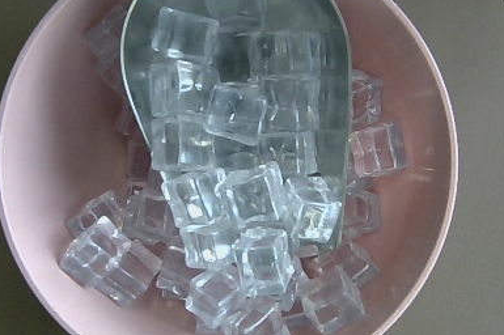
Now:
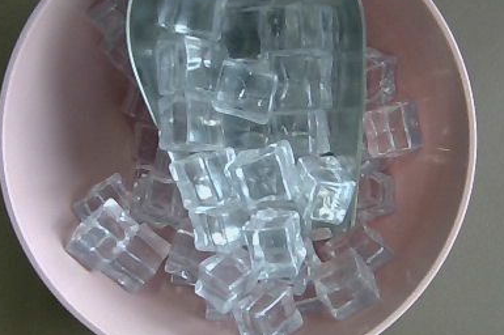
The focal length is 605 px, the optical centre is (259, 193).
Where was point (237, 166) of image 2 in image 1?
[227, 187]
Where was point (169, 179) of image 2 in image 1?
[161, 197]
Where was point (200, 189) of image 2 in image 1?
[191, 208]
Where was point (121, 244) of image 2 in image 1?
[113, 260]
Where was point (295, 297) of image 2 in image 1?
[283, 313]
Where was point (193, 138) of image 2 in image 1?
[184, 158]
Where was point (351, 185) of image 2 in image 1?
[337, 205]
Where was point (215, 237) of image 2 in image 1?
[205, 254]
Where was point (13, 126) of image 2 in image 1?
[9, 146]
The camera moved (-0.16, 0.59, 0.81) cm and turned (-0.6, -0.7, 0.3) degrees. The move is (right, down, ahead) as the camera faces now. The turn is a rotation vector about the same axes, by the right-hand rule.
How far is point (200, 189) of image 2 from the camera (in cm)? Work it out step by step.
Same point in image 1: (191, 208)
Lens distortion: small
With the camera's turn undone = (191, 208) rotated by (0.6, 0.7, -0.3) degrees = (199, 202)
Parallax in y = 202 - 189 = 13 px
Pixels from centre = 202 - 193 = 9 px
Depth = (focal length × move down - pixels from centre × move ahead) / parallax = (605 × 0.59 - 9 × 0.81) / 13 = (356.95 - 7.29) / 13 = 349.66 / 13 = 26.9 cm
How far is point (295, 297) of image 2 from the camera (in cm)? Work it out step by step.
Same point in image 1: (283, 313)
Lens distortion: small
With the camera's turn undone = (283, 313) rotated by (0.6, 0.7, -0.3) degrees = (291, 306)
Parallax in y = 306 - 297 = 9 px, too small to triangulate
Estimated depth ≈ 28.0 cm
